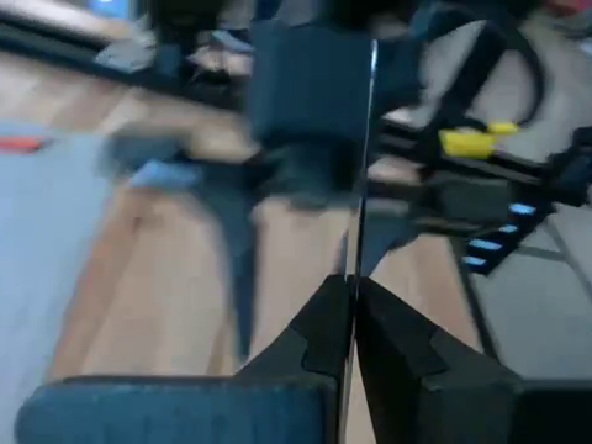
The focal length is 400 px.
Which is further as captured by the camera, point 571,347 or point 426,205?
point 571,347

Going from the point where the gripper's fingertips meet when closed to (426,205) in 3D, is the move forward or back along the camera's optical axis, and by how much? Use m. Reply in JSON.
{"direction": "forward", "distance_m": 0.073}

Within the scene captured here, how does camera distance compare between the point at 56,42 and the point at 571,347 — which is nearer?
the point at 56,42

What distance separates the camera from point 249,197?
6.95 inches

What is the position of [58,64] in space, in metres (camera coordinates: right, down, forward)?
(-0.291, -0.193, 0.501)

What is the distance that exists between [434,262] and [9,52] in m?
0.56

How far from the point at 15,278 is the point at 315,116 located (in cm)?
27.2

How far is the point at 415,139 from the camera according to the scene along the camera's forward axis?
1.913ft

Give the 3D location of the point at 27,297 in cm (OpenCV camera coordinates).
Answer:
(-18.8, 5.3, 28.5)

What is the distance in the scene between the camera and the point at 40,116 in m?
0.42

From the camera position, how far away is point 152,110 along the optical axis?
0.48m

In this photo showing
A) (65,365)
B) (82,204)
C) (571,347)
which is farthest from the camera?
(571,347)

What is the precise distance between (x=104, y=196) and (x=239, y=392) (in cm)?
37.6

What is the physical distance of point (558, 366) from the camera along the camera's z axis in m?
1.51

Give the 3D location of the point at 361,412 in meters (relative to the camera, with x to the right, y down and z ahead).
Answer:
(0.048, 0.138, 0.285)

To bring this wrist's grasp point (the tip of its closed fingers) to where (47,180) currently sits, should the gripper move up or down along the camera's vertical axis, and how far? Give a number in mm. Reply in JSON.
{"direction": "up", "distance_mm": 57}

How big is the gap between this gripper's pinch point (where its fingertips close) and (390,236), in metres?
0.07

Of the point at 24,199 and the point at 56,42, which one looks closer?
the point at 24,199

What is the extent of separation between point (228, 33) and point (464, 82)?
310 mm

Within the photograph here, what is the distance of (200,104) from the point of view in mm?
518

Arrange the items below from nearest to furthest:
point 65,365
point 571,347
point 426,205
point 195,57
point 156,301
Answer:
point 426,205 → point 65,365 → point 156,301 → point 195,57 → point 571,347

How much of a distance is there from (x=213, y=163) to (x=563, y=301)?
81.84 inches

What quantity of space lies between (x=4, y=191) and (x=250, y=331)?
0.950 ft

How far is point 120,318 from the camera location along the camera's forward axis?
29.2 centimetres

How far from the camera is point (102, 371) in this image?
263mm

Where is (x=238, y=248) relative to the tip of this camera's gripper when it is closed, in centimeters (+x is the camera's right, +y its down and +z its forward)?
(-4.0, -0.8, 6.8)

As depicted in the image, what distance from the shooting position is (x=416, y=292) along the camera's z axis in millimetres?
382
